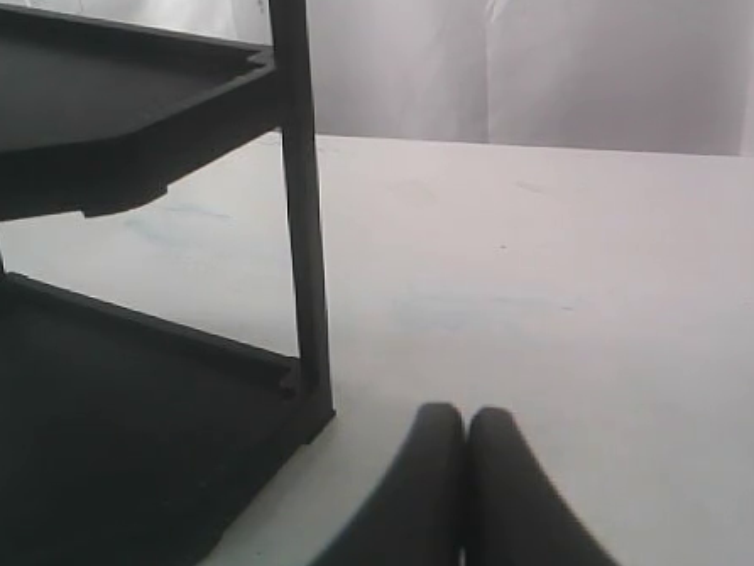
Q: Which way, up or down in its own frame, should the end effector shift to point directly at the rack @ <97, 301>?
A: down
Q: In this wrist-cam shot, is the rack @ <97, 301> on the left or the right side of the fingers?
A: left
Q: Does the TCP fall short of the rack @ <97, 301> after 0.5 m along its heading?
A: no
